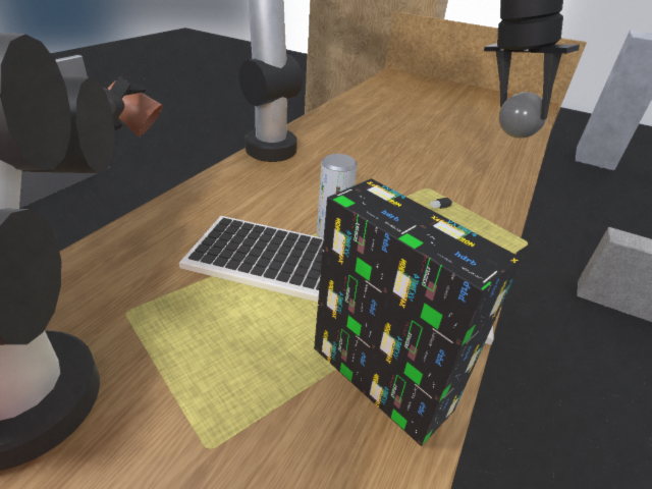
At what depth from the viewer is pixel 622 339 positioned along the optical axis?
178.5 cm

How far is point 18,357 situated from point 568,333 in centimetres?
193.1

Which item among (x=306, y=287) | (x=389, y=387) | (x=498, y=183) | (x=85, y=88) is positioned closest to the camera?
(x=389, y=387)

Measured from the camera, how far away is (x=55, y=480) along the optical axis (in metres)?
0.38

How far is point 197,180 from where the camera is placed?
821mm

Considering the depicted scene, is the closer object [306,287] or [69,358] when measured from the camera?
[69,358]

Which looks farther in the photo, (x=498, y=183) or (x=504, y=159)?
(x=504, y=159)

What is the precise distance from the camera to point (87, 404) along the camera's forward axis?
0.42 metres

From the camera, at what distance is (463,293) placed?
1.038ft

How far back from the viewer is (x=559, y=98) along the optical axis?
54.45 inches

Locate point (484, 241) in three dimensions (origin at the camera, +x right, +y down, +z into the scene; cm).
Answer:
(12.9, -0.2, 35.0)

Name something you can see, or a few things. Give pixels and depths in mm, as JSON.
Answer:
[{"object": "ball", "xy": [522, 115], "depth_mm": 526}, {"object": "box", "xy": [405, 303], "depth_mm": 366}]

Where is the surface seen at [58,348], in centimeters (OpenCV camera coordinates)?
(-28.0, 10.9, 45.0)

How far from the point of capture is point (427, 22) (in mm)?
1454

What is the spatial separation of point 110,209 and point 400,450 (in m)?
2.24

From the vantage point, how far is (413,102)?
1.29 meters

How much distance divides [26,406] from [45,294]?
11.4 centimetres

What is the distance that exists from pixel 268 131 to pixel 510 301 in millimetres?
1488
